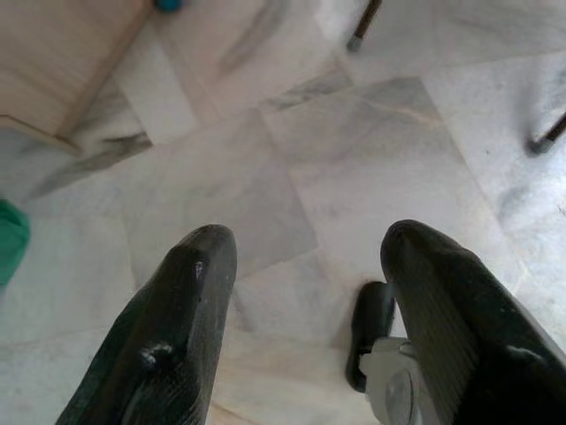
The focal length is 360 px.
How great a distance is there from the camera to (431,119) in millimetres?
728

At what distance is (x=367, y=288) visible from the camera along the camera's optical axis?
0.68m

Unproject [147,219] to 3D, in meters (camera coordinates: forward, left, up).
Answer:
(0.772, 0.302, -0.012)

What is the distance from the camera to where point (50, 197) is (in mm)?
841

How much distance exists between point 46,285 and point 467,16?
1105 millimetres

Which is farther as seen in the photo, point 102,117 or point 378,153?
point 102,117

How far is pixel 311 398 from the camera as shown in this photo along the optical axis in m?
0.67

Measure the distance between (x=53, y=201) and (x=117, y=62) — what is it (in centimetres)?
36.1

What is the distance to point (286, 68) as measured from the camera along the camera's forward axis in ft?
2.53

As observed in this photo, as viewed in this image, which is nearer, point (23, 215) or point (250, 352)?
point (250, 352)

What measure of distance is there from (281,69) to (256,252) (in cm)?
39.8

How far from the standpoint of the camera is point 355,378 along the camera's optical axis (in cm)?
64.8

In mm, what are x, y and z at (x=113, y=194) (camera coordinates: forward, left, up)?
(804, 391, 43)

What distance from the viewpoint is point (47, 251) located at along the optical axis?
82.1 cm

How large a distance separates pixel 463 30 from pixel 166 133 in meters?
0.68

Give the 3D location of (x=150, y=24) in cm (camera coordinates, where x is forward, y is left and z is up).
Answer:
(86.4, 33.2, 46.2)

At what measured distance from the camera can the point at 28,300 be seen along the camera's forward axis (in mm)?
806

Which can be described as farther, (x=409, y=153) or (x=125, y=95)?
(x=125, y=95)

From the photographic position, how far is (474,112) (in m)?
0.72

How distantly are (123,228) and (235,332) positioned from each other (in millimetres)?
338
